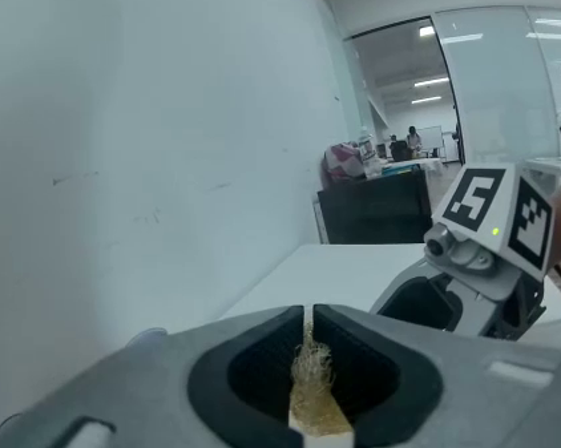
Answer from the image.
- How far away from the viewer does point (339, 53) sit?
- 123 cm.
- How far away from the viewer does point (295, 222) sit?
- 64 cm.
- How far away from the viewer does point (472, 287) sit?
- 10 cm.
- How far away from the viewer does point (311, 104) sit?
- 79 cm.
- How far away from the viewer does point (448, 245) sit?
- 13 cm.
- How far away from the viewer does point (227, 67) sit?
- 42 cm.
